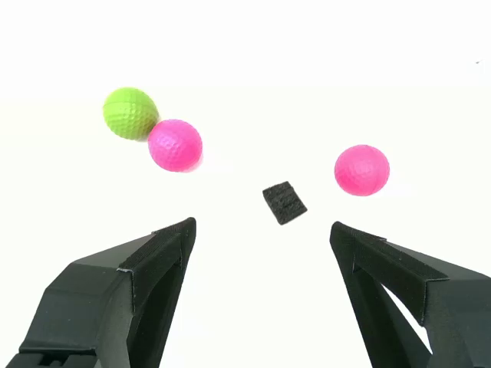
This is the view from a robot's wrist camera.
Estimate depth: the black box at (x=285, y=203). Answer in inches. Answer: roughly 10.5 in
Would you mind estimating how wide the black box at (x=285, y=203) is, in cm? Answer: roughly 2.5 cm
